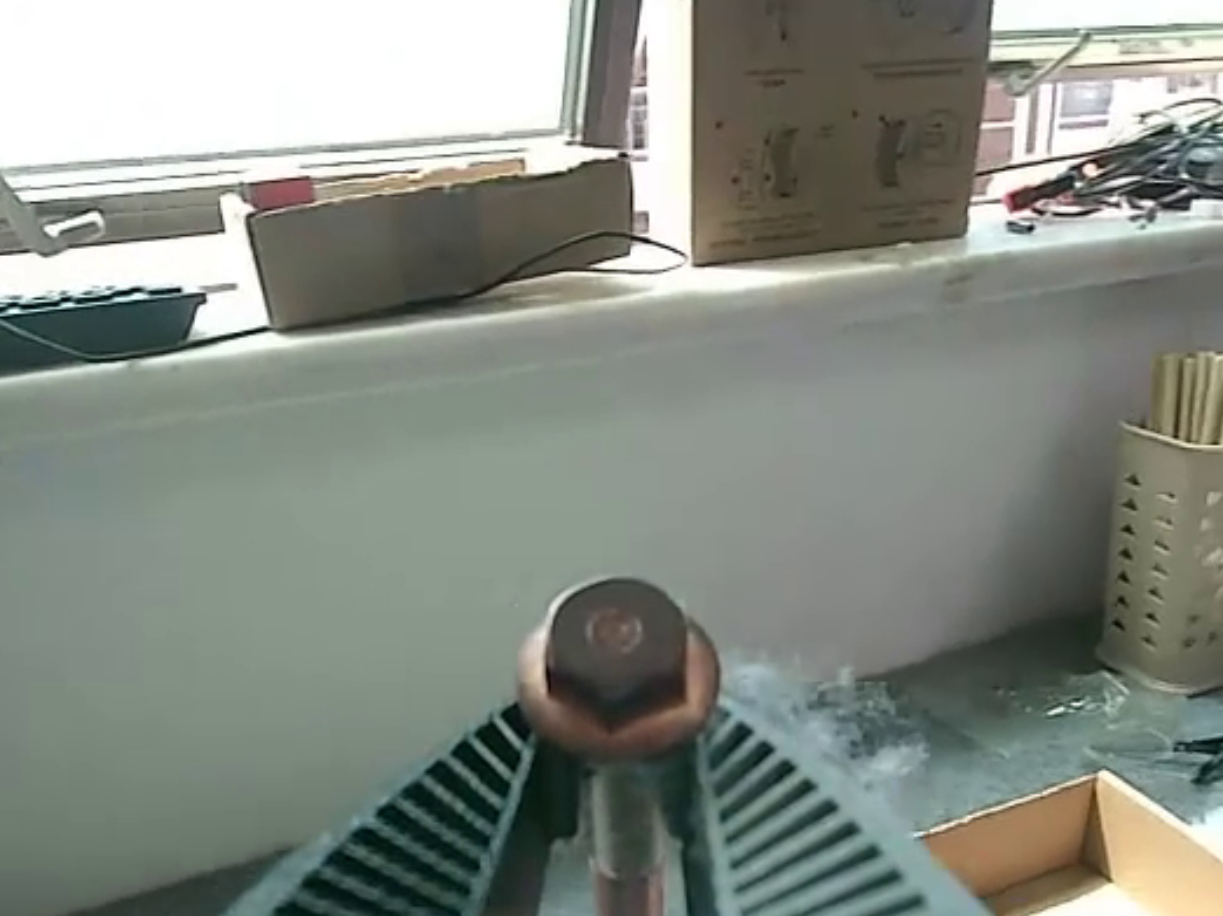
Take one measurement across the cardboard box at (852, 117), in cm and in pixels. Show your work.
Actual size ≈ 18.1 cm
Edge pixels: (650, 117), (980, 117)
Size in the image = 980 - 650 = 330 px
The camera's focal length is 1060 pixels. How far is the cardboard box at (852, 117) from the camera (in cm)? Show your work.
Distance from the camera = focal length * actual size / size in the image = 1060 * 18.1 / 330 = 58.1 cm
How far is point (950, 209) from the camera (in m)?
0.593
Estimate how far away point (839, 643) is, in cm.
67.5
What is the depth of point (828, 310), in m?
0.538
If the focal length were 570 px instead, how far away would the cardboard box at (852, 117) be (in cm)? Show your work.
Distance from the camera = focal length * actual size / size in the image = 570 * 18.1 / 330 = 31.3 cm
